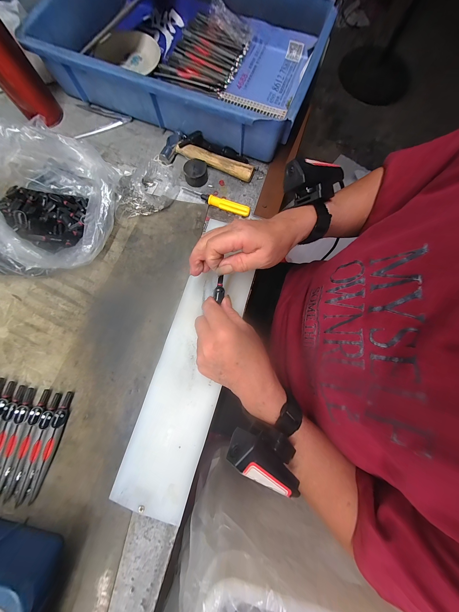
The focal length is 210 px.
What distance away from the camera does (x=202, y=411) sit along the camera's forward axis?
276mm

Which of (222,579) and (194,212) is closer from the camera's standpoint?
(222,579)

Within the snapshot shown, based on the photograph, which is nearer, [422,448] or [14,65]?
[422,448]

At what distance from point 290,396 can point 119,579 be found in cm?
30.0

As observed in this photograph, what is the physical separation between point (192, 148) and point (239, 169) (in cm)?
8.8

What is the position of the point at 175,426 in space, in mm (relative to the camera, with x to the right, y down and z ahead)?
(-72, 158, 273)

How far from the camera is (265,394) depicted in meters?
0.209

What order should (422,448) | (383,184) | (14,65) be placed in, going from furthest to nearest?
(14,65) → (383,184) → (422,448)

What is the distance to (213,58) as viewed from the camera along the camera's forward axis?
15.10 inches

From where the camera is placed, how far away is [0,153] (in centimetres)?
26.1

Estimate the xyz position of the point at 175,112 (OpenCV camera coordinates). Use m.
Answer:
(-0.087, -0.312, 0.333)

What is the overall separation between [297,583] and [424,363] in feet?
0.719

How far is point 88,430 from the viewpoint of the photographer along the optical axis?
0.276 metres

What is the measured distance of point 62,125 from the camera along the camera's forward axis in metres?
0.376

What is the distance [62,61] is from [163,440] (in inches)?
22.38

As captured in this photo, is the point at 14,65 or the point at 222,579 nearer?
the point at 222,579

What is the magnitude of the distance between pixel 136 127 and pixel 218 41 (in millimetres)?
227

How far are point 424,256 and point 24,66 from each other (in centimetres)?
58.4

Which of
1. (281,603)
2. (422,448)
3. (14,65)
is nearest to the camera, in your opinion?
(422,448)

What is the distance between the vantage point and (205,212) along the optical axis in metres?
0.345

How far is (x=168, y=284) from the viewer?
1.047 feet

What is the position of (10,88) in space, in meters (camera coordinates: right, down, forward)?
(-0.335, -0.333, 0.316)

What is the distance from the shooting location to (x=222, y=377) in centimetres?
22.0
